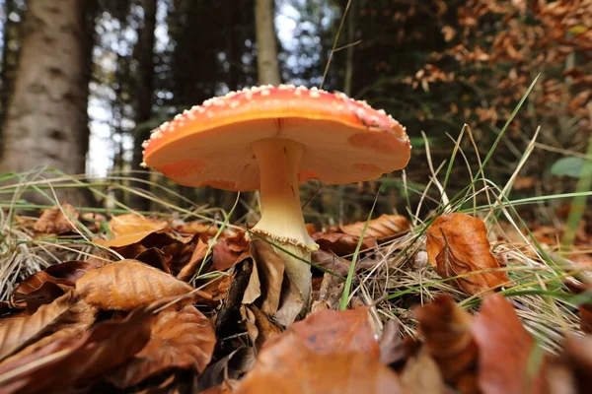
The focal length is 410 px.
Camera-wise, the fallen leaf seen at x=130, y=286 or the mushroom stem seen at x=283, y=207, which is closer?
=> the fallen leaf
How wide must the gripper open to fit around the mushroom stem seen at x=283, y=207?
=> about 20 mm
I'm curious how long the mushroom stem seen at x=283, y=207 is.
=> about 90 mm
Estimate the real-world distance between the mushroom stem seen at x=283, y=207 and the fallen leaf seen at x=130, y=286.
=> about 84 mm
